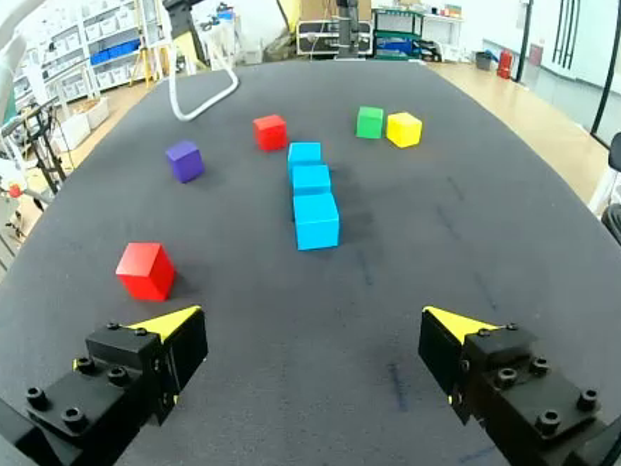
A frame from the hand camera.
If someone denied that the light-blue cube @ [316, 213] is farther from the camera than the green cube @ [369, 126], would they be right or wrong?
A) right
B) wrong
A
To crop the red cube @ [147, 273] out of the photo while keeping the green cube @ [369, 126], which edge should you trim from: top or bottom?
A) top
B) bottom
B
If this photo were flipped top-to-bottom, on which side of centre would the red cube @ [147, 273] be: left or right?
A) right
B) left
B
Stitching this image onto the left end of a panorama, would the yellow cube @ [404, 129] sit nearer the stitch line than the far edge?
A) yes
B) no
A
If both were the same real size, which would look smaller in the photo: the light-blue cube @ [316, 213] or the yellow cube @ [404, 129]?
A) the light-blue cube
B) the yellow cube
B
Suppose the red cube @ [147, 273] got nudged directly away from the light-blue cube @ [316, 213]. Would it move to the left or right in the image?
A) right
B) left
B
